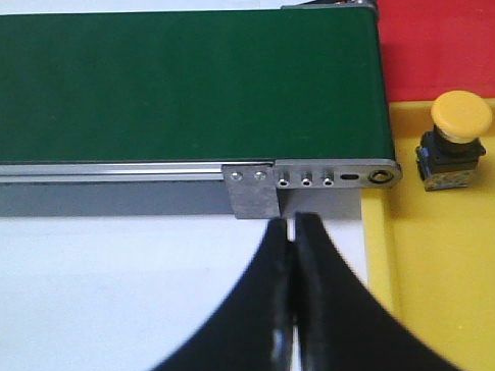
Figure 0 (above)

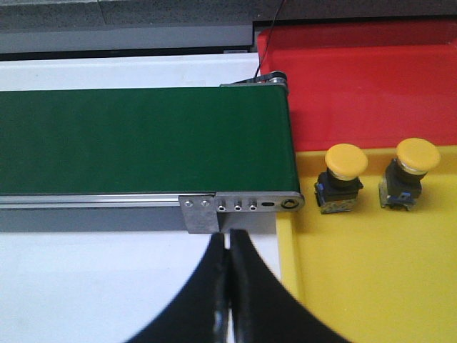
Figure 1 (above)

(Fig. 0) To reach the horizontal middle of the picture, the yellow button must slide left.
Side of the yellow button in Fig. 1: right.
